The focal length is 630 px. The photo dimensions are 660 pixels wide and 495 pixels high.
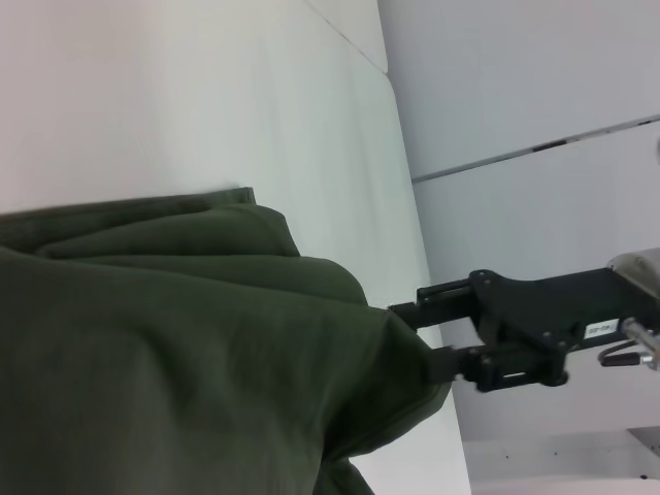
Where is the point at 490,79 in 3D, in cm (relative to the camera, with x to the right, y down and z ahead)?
(21.9, -22.4, 82.5)

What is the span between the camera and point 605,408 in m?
0.797

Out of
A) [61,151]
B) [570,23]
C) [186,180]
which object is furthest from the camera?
[570,23]

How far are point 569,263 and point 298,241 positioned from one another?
0.458m

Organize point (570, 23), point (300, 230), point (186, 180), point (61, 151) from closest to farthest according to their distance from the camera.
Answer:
point (61, 151) → point (186, 180) → point (300, 230) → point (570, 23)

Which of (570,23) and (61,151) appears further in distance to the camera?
(570,23)

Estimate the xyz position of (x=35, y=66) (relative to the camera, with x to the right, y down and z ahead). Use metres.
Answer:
(-0.125, -0.081, 0.276)

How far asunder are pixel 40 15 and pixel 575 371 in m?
0.736

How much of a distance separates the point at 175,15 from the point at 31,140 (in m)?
0.160

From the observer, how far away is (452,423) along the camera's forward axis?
78.6 centimetres

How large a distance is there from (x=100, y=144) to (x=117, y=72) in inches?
1.84

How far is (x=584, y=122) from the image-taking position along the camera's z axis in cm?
78.5

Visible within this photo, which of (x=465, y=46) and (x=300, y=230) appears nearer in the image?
(x=300, y=230)

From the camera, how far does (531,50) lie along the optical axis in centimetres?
80.4

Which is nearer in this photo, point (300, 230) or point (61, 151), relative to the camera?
point (61, 151)

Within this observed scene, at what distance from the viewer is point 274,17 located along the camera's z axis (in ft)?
1.743

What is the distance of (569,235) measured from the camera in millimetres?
799

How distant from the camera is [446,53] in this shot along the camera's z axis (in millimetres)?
846

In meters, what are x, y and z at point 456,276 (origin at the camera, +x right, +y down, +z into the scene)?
(0.182, 0.034, 0.858)

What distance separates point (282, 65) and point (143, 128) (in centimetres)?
21.7

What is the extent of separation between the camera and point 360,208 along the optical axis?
635 mm

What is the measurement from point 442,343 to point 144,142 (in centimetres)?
59.0

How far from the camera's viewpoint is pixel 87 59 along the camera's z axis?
1.007 ft
